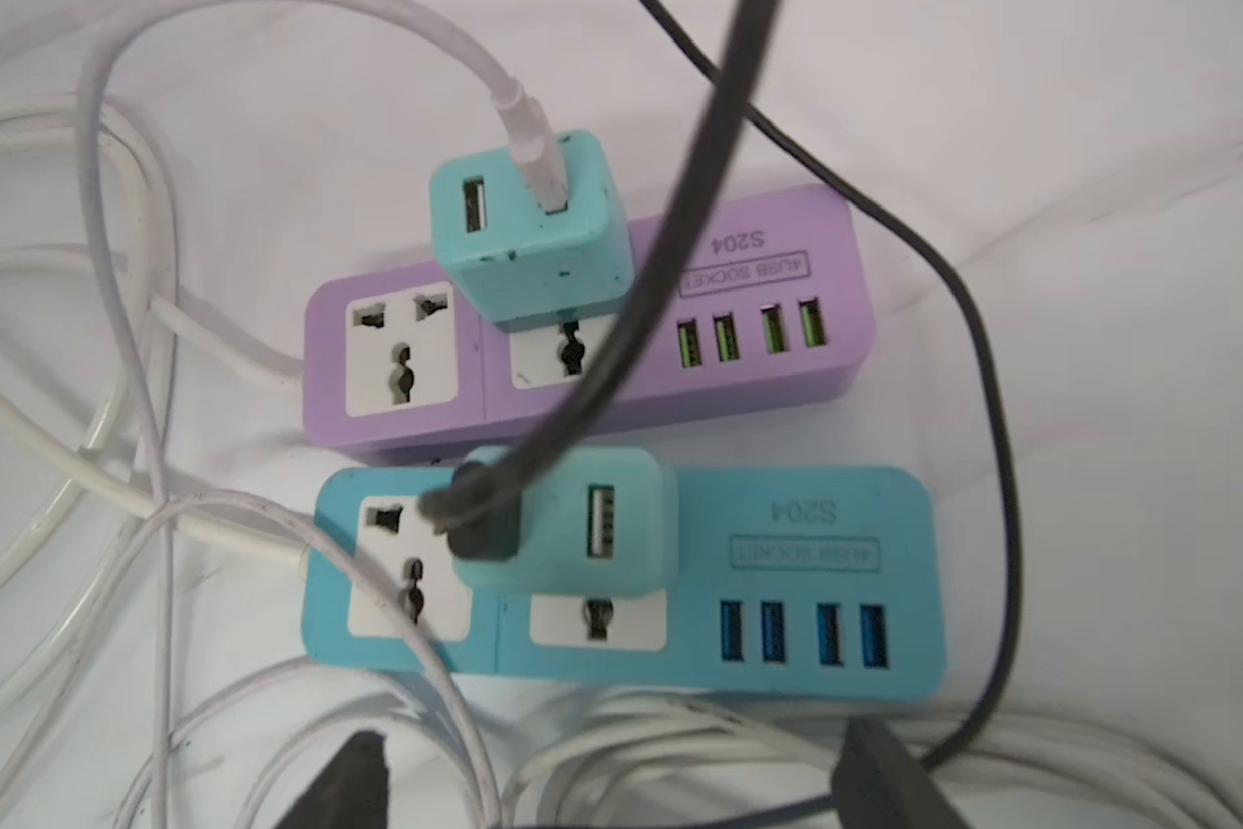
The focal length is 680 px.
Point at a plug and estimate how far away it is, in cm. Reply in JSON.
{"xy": [535, 263], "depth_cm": 14.9}
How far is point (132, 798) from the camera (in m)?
0.20
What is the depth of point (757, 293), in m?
0.18
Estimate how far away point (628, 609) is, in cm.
16.1
